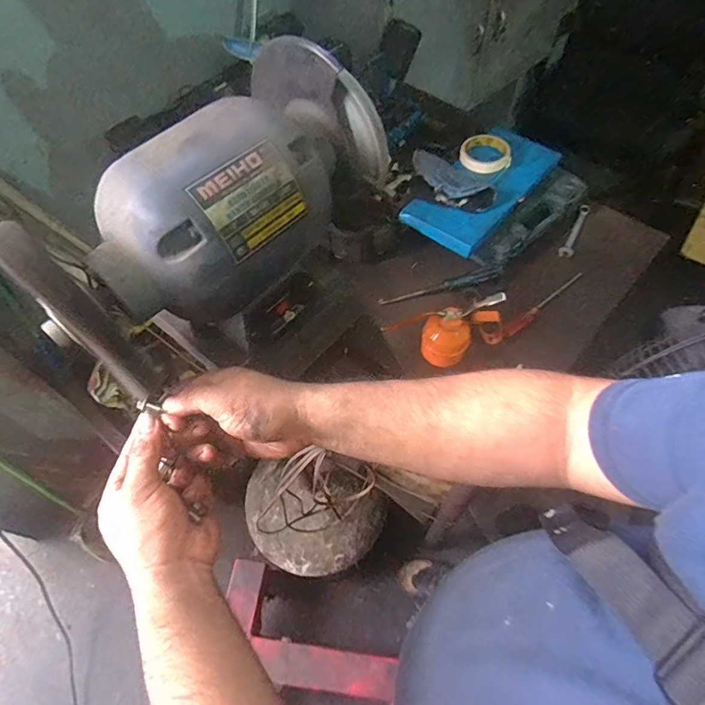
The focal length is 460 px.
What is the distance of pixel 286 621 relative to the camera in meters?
1.332

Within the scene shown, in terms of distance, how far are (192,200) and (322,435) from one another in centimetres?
20.0

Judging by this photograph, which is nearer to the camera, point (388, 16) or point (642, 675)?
point (642, 675)

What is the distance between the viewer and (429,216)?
84.3 centimetres

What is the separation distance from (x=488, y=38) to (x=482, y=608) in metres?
1.617

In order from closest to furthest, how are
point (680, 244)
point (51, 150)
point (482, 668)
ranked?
point (482, 668)
point (51, 150)
point (680, 244)

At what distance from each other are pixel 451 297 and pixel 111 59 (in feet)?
2.976

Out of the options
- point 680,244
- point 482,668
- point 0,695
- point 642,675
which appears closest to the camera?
point 642,675

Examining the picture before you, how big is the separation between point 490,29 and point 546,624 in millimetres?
1621

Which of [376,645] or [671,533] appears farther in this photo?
[376,645]

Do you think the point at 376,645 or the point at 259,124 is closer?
the point at 259,124

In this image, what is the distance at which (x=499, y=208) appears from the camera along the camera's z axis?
83.7cm

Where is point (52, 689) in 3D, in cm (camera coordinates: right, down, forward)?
(-86.3, 97.0, 132.8)

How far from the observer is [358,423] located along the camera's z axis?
360mm

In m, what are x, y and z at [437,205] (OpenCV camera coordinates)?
(0.157, -0.270, 0.852)

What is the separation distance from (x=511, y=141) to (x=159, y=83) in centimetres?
82.6

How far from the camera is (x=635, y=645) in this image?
0.228 m

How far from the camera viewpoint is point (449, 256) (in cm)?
86.2

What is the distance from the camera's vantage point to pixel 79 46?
37.69 inches

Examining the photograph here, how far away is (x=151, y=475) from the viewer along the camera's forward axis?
1.110 ft

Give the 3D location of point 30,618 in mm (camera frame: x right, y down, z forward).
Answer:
(-995, 822, 1428)

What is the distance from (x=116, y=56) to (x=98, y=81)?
0.067 m

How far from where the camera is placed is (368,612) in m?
1.361
